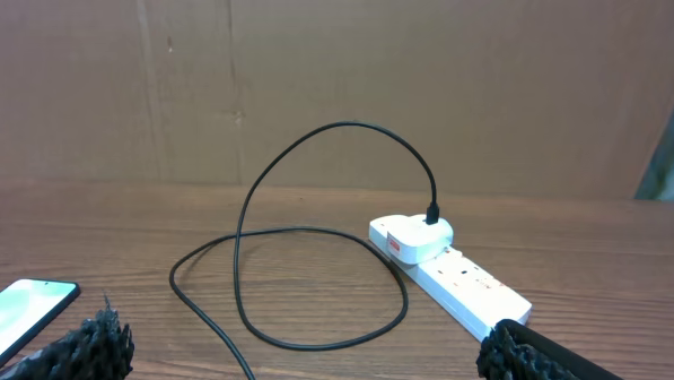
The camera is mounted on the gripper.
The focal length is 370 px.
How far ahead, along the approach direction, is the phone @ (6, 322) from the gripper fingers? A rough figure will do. 0.18 m
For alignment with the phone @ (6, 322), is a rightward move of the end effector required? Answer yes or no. no
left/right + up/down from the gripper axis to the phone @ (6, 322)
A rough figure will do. left: 0.29 m; down: 0.17 m
